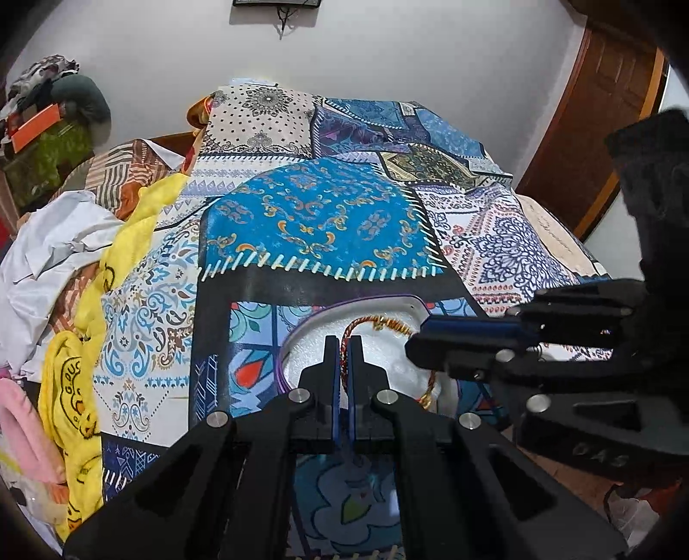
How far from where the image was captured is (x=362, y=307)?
160 mm

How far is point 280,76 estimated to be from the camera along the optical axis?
1.023 m

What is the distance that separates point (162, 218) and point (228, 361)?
0.251m

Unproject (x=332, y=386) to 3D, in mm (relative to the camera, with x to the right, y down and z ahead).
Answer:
(-5, 38, 86)

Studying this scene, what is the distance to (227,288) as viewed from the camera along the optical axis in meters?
0.174

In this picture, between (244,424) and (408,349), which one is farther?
(408,349)

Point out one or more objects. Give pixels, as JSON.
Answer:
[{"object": "yellow garment", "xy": [82, 379]}, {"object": "red-and-gold cord necklace", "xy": [346, 340]}, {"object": "wooden door", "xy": [602, 129]}]

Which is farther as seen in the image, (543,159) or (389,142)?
(543,159)

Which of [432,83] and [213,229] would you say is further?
[432,83]

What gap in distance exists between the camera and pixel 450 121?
142.7 cm

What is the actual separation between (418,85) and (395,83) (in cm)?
15.1

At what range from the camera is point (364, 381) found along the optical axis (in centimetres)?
9.0

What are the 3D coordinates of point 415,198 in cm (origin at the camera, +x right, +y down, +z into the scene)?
(8.3, -9.3, 29.6)

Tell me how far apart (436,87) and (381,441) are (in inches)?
68.54

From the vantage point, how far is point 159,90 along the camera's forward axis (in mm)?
835

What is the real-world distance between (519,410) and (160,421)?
0.201 m

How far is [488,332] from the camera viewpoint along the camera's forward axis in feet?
0.341

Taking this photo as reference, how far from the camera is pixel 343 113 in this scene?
58.3cm
